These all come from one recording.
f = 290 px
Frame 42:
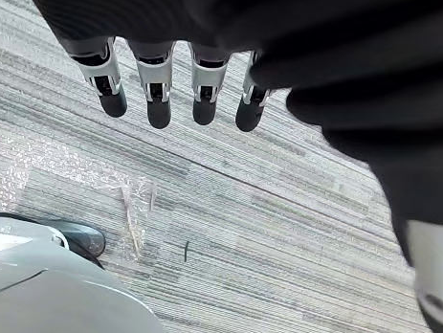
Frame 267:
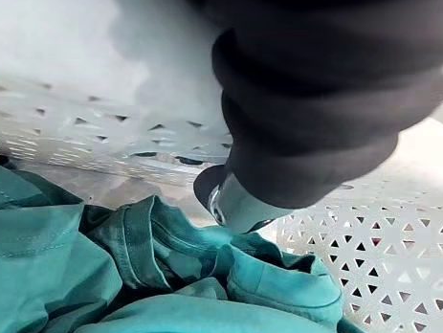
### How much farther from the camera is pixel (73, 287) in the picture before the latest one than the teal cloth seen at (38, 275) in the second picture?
5.0 cm.

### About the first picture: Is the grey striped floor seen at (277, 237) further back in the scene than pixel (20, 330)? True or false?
True.

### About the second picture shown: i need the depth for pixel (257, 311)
12.9 cm.

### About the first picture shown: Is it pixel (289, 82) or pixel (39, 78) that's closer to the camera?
Pixel (289, 82).

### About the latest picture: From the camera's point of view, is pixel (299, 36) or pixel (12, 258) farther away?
Pixel (12, 258).

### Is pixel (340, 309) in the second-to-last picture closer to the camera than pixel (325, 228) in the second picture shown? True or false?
False.

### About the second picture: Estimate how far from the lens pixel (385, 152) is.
7.5 cm.

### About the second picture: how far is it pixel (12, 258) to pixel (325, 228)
20.6 cm.

